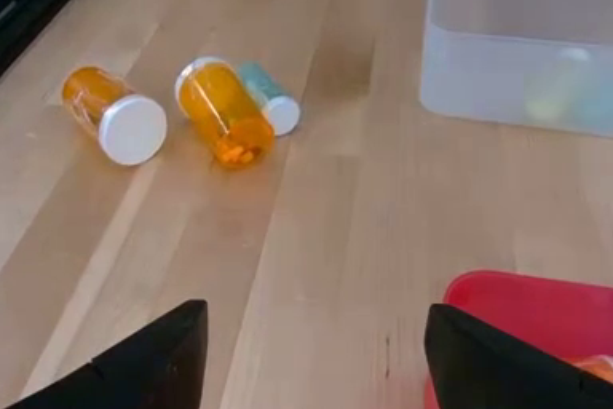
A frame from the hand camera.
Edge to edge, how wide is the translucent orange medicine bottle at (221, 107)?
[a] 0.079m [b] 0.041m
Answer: b
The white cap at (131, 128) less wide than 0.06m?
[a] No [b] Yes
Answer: b
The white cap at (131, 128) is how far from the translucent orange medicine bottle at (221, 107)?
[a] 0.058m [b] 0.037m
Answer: a
